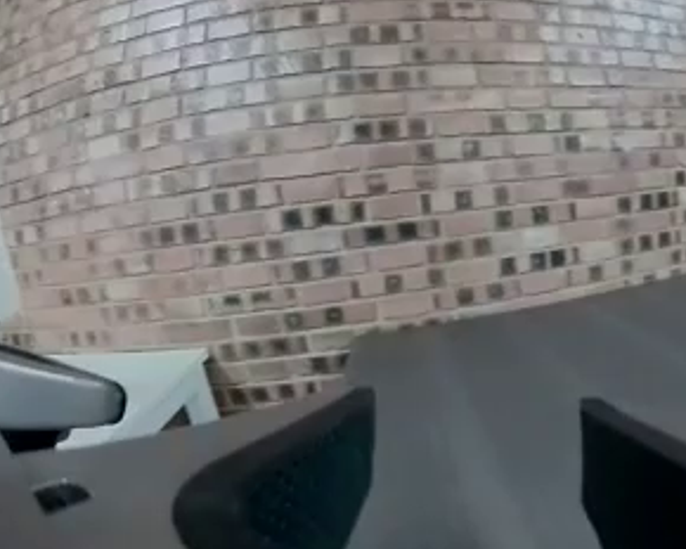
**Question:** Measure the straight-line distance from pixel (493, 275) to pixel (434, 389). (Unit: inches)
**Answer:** 15.1 inches

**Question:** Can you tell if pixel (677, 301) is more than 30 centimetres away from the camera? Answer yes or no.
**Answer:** Yes

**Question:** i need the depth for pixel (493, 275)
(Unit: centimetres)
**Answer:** 82.0 centimetres

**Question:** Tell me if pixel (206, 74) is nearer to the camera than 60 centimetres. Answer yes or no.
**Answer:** No

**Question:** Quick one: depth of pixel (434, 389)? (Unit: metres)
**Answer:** 0.566 metres

